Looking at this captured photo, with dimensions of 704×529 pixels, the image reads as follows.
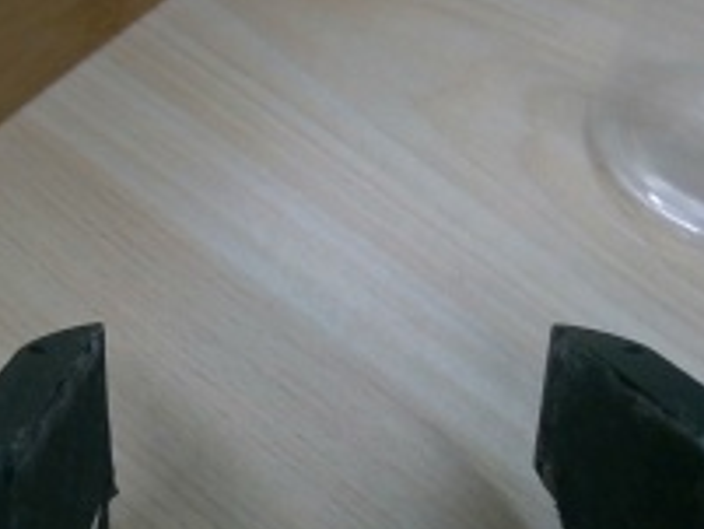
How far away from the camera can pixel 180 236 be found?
132 mm

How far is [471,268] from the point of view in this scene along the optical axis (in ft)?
0.444

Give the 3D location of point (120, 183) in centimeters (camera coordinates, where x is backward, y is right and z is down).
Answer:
(-13.7, -4.2, -1.5)

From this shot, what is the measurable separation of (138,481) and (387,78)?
0.304ft

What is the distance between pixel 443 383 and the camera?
0.123m

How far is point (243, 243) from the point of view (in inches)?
5.23

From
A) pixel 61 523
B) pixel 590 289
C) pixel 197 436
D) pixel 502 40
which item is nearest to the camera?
pixel 61 523

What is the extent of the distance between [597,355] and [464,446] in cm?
3.8

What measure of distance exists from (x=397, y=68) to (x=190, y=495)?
3.73 inches

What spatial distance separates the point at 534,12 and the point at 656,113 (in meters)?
0.037

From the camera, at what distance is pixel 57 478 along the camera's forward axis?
69 millimetres

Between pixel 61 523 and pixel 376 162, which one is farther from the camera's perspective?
pixel 376 162

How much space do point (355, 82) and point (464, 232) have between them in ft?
0.131

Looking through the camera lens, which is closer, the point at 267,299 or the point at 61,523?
the point at 61,523

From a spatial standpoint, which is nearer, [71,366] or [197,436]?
[71,366]

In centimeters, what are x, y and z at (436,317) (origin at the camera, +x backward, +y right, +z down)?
(-12.9, 1.4, 0.9)

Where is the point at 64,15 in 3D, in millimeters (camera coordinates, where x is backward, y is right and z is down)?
(-140, -54, -47)

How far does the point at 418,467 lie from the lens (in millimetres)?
115

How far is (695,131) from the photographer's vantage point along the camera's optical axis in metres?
0.148

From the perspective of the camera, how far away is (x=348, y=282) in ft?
0.429

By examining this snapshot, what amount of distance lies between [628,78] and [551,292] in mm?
48

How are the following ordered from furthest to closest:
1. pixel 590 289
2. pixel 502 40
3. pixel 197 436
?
pixel 502 40 → pixel 590 289 → pixel 197 436

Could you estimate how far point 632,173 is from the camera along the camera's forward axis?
0.149m
